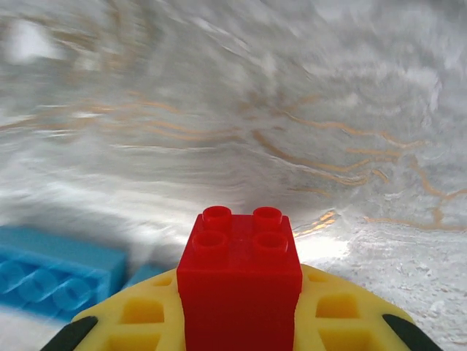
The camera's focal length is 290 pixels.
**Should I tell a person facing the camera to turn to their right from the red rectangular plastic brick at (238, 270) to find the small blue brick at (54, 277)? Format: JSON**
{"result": "yes"}

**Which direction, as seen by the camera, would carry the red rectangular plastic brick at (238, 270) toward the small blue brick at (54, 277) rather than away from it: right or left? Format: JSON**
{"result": "left"}

